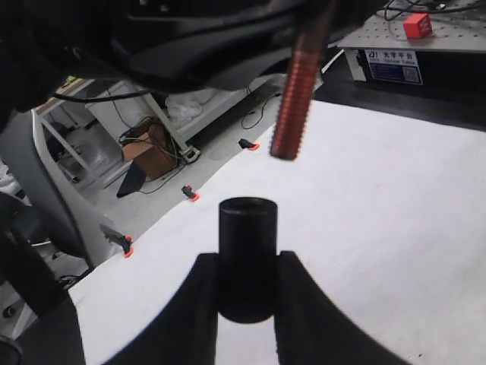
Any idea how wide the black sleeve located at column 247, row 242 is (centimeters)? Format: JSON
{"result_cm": 1.7}
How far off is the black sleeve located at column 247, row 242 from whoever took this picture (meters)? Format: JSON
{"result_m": 0.107}
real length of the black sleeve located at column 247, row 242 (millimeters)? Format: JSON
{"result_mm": 37}
